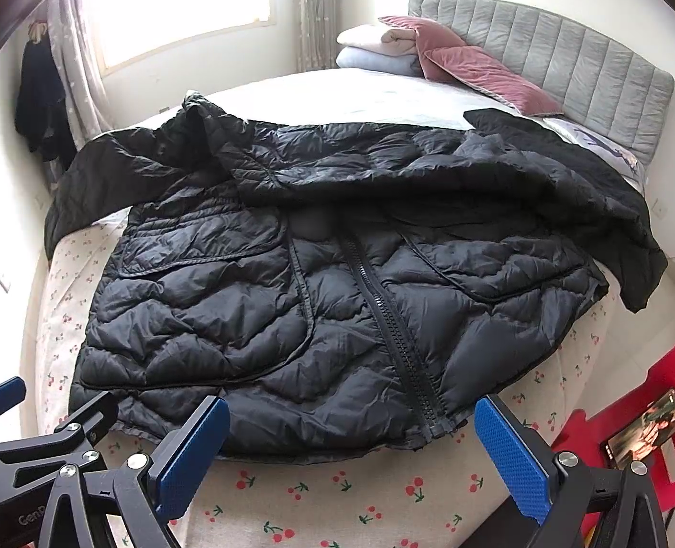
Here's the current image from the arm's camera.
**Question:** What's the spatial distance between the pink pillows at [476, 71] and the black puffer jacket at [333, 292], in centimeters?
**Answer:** Roughly 146.8cm.

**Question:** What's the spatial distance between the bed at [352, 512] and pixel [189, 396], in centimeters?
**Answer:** Roughly 12.7cm.

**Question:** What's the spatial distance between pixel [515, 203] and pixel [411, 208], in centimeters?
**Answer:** Roughly 14.0cm.

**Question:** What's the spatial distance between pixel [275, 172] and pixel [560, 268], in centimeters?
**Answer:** Roughly 32.4cm.

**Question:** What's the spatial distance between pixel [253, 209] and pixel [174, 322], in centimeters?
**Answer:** Roughly 16.1cm.

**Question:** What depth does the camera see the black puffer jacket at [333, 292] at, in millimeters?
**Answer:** Approximately 229mm.

